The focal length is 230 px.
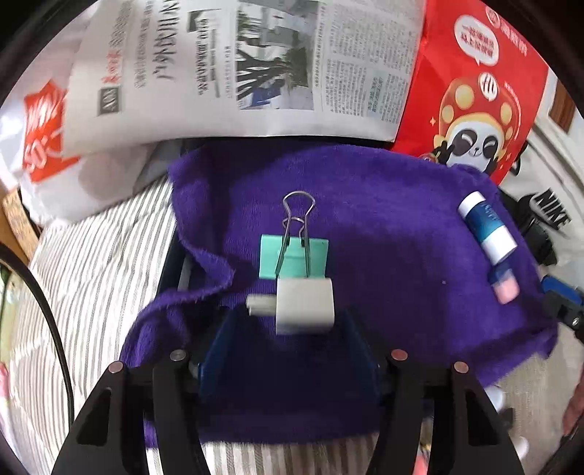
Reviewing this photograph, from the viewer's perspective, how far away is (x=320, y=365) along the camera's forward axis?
0.113 metres

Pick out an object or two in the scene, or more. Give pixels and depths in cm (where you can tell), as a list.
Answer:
- newspaper (256, 73): 12.2 cm
- white Miniso bag (44, 139)

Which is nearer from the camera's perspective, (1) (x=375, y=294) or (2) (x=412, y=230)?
(1) (x=375, y=294)

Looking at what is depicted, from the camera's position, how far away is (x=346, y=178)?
192 millimetres

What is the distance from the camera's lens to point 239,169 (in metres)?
0.175

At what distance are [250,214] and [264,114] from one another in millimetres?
78

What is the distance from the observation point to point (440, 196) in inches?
7.85

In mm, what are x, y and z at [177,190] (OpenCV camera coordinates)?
(-75, -43, 136)

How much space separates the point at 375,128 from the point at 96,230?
11.39 inches

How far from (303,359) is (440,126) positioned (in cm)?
24.8

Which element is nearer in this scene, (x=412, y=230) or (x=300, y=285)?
(x=300, y=285)

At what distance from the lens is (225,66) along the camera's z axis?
111mm

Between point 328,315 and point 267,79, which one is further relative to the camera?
point 267,79

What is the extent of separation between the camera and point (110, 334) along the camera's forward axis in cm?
11.3

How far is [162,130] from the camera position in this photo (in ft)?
0.321

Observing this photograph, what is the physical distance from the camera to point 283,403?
0.330 ft

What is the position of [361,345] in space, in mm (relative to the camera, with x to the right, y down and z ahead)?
(31, 39, 86)

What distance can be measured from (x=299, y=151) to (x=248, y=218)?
0.074 metres
